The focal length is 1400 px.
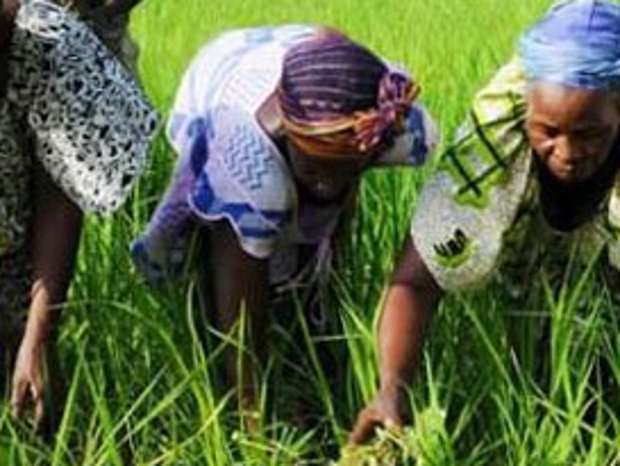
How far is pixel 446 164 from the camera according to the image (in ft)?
6.04

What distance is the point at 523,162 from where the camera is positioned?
1.79 m

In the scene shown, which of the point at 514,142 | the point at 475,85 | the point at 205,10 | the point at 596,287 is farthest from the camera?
the point at 205,10

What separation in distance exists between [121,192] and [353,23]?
4.46m

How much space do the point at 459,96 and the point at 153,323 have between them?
178 centimetres

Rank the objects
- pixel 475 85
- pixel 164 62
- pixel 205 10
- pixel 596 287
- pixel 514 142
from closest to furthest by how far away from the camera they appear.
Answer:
1. pixel 514 142
2. pixel 596 287
3. pixel 475 85
4. pixel 164 62
5. pixel 205 10

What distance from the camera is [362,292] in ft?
7.77

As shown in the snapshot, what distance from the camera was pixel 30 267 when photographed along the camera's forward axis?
2058mm

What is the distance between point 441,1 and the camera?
7.51 m

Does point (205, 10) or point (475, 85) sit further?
point (205, 10)

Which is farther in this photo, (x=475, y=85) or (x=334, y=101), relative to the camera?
(x=475, y=85)

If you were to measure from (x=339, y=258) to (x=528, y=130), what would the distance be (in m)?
0.60

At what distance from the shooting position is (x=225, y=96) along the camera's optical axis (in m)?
2.10

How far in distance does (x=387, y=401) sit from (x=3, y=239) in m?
0.60

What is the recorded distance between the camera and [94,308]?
2.29 metres

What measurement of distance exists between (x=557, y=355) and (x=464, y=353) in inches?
12.6

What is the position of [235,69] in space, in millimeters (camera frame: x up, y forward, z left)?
(255, 2172, 117)

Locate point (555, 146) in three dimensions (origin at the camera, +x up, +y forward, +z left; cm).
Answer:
(10, 170, -30)

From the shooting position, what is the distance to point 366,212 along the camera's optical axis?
2.54m

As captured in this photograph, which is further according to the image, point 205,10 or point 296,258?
point 205,10

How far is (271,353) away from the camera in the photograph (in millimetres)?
2082

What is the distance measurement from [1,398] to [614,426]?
2.96ft

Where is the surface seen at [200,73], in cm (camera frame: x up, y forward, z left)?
(26, 230, 18)
